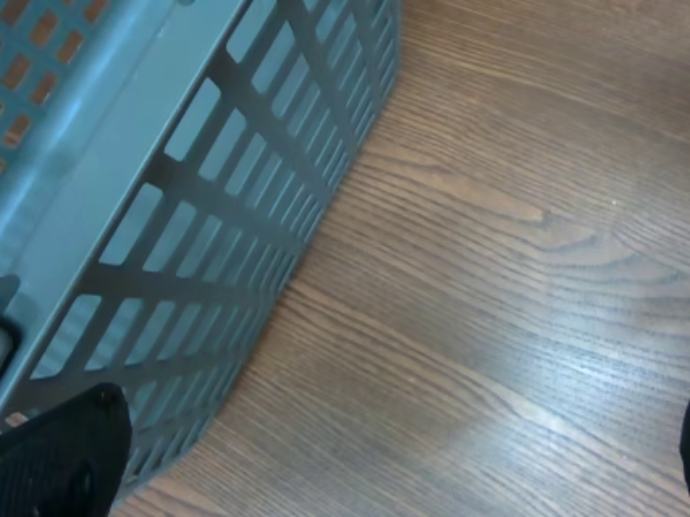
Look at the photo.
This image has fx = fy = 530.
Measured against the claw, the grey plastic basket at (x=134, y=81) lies left.
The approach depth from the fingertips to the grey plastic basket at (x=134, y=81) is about 62 millimeters.
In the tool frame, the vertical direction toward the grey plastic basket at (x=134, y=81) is up.
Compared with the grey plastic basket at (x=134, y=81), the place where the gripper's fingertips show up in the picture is lower.
